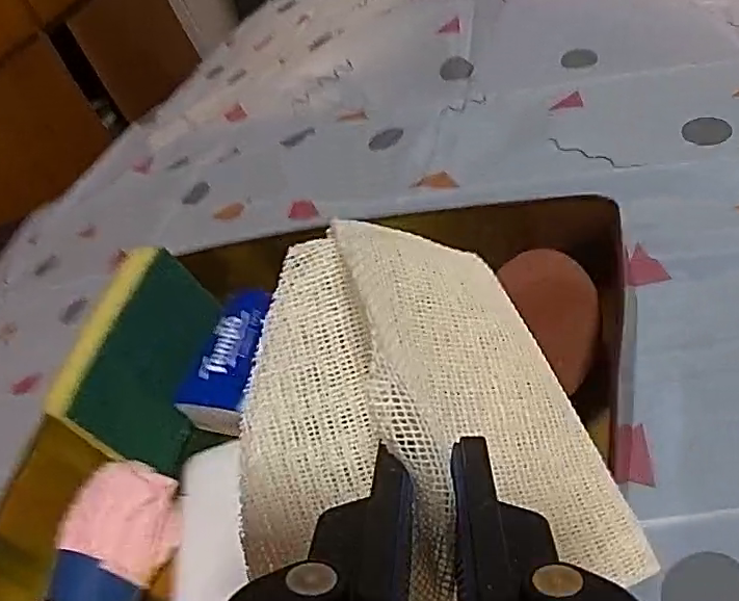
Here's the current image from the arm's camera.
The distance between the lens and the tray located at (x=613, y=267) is 224 millimeters.
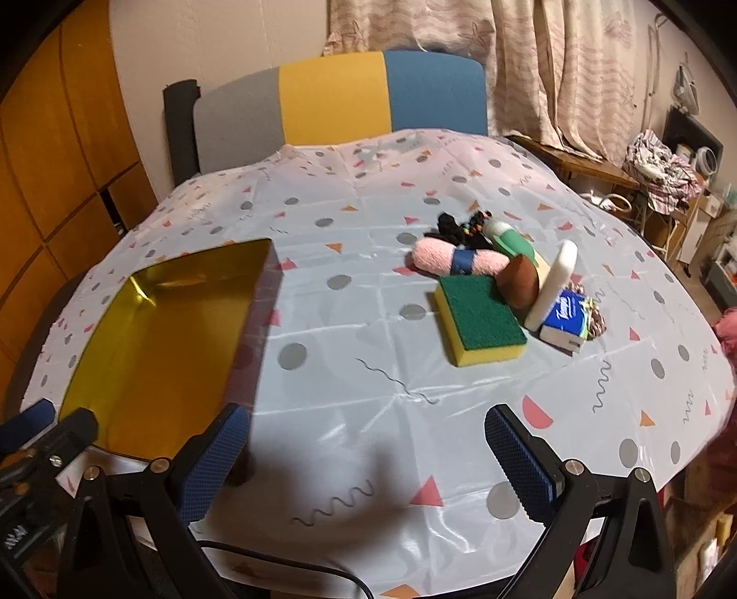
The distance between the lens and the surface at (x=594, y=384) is 221 millimeters.
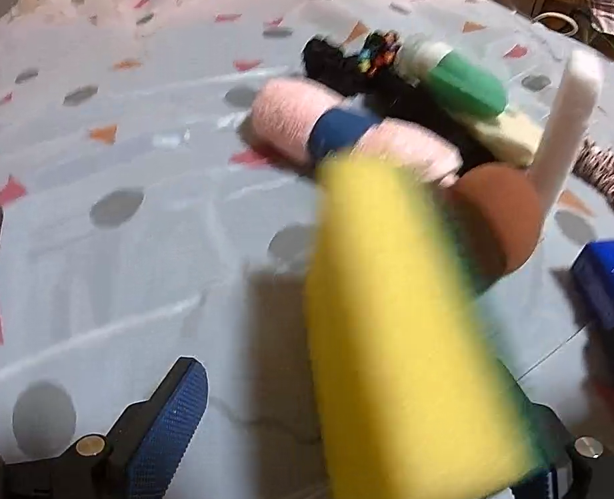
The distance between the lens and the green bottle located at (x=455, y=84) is 229 millimeters.
